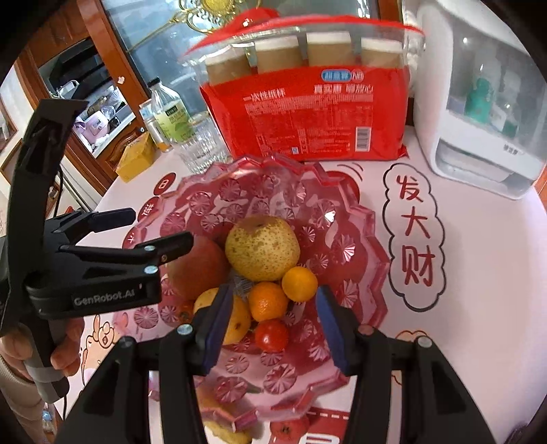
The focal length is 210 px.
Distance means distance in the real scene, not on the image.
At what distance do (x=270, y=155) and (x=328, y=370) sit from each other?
0.714 feet

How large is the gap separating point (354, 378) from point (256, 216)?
0.612ft

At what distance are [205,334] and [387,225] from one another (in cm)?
23.0

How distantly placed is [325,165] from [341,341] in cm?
27.8

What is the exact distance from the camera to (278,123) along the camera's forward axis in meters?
0.254

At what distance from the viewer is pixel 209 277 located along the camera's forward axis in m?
0.195

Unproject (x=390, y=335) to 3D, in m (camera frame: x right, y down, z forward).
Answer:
(0.114, 0.098, 0.164)

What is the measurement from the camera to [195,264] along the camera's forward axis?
190mm

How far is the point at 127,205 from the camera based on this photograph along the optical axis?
1.290ft

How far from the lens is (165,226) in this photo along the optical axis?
0.794ft

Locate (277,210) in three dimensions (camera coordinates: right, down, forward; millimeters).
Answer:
(4, -28, 243)

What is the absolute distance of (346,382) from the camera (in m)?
0.100

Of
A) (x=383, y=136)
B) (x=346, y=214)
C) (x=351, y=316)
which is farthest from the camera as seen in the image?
(x=383, y=136)

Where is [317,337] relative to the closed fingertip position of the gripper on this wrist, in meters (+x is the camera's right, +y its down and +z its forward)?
(0.033, 0.046, 0.022)

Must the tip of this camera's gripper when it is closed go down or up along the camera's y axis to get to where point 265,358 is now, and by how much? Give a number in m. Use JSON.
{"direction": "down", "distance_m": 0.072}

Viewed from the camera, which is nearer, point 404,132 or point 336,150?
point 336,150

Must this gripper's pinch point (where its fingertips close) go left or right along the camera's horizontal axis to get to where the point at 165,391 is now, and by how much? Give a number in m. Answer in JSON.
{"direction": "left", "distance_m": 0.035}

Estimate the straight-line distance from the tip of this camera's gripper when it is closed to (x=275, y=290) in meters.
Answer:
0.052

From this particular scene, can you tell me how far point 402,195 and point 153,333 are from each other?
13.66 inches

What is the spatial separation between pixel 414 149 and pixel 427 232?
175mm

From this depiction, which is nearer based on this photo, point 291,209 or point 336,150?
point 291,209

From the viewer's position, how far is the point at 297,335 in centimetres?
16.7

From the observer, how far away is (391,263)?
20.2 cm

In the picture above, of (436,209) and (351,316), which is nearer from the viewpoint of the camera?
(351,316)

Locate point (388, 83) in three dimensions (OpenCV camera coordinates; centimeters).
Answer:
(13.7, -18.3, 17.4)

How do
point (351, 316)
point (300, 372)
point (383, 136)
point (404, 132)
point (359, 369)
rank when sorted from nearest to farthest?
point (359, 369)
point (351, 316)
point (300, 372)
point (383, 136)
point (404, 132)

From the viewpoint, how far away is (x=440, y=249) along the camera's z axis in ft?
0.629
